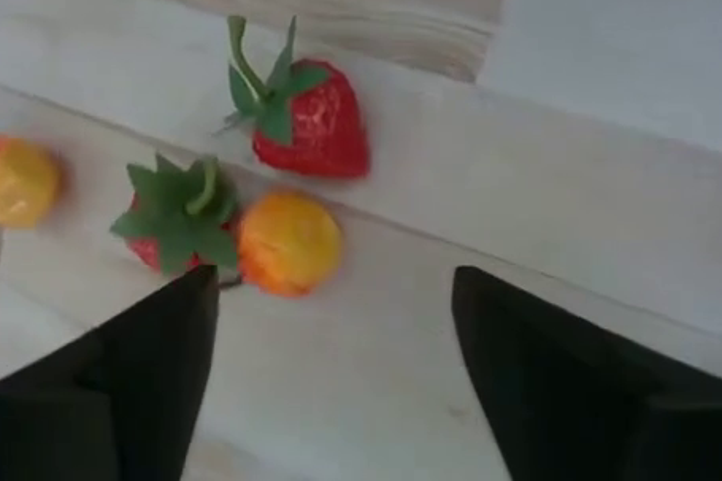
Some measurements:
Operator: Which would a vertical shutter slit moving right-to-left across the frame expose last, the orange-yellow fruit at pixel [288, 242] or the leafy strawberry at pixel [178, 219]?
Robot: The leafy strawberry.
Operator: Suppose the peach-like fruit at pixel [7, 180] and the leafy strawberry at pixel [178, 219] swapped positions. From the camera's view, which side of the leafy strawberry at pixel [178, 219] would the peach-like fruit at pixel [7, 180] sit on, left or right?
Robot: Right.
Operator: For a person facing the camera, which one is on their left, the peach-like fruit at pixel [7, 180] or the orange-yellow fruit at pixel [288, 242]?
Robot: The orange-yellow fruit.
